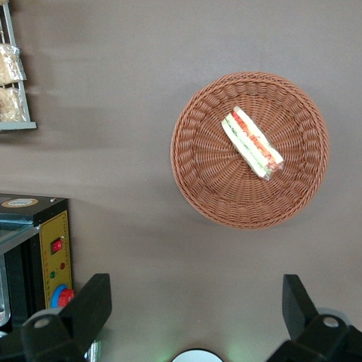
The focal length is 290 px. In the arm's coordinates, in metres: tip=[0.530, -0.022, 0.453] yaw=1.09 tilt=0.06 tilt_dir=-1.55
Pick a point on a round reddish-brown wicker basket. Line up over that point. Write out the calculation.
Round reddish-brown wicker basket: at (203, 165)
Where the gripper would land: (224, 169)
Gap right in the image ≈ -0.042 m
Gap up in the image ≈ 0.007 m
Image right, in the arm's axes = (cos(yaw), sin(yaw)) = (cos(1.09), sin(1.09)) = (0.462, 0.887)
Image up, in the arm's axes = (-sin(yaw), cos(yaw)) = (-0.887, 0.462)
Move = gap right × image right + gap up × image up = -0.042 × (0.462, 0.887) + 0.007 × (-0.887, 0.462) = (-0.026, -0.034) m
New position = tip + move = (0.530, -0.022) + (-0.026, -0.034) = (0.504, -0.056) m
Distance to move = √((-0.026)² + (-0.034)²) = 0.043 m
Lined up before moving (within 0.02 m)? 0.043 ≥ 0.02, so no
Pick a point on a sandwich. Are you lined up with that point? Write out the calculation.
Sandwich: at (253, 141)
Where the gripper would land: (224, 169)
Gap right in the image ≈ 0.054 m
Gap up in the image ≈ 0.059 m
Image right, in the arm's axes = (cos(yaw), sin(yaw)) = (cos(1.09), sin(1.09)) = (0.462, 0.887)
Image up, in the arm's axes = (-sin(yaw), cos(yaw)) = (-0.887, 0.462)
Move = gap right × image right + gap up × image up = 0.054 × (0.462, 0.887) + 0.059 × (-0.887, 0.462) = (-0.027, 0.075) m
New position = tip + move = (0.530, -0.022) + (-0.027, 0.075) = (0.503, 0.053) m
Distance to move = √((-0.027)² + 0.075²) = 0.080 m
Lined up (within 0.02 m)? 0.080 ≥ 0.02, so no
